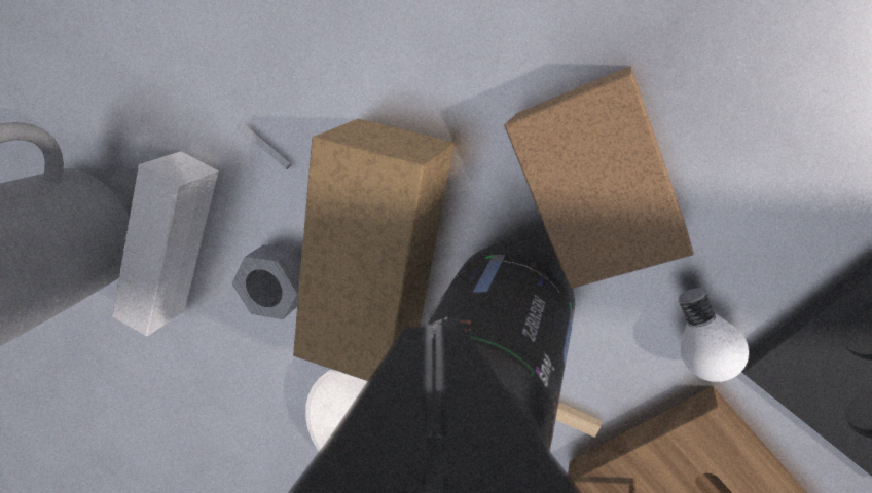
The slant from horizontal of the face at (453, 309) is 90°.
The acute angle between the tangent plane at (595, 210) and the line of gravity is 90°.
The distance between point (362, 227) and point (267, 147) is 3.8 inches.
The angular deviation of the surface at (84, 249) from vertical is 2°.
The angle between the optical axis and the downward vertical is 27°.
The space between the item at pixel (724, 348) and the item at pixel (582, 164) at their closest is 1.1 inches.
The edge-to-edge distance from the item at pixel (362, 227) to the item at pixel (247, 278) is 0.7 inches.
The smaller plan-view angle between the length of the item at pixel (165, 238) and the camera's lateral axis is 67°.
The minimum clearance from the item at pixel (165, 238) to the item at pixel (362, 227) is 3.4 inches.
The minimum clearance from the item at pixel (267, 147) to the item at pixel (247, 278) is 2.0 inches.
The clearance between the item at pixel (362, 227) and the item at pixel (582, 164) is 1.4 inches.
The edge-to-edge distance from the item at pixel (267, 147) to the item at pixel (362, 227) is 1.5 inches.
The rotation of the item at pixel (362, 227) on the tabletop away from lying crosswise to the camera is 80°.
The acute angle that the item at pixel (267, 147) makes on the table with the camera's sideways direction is 37°.
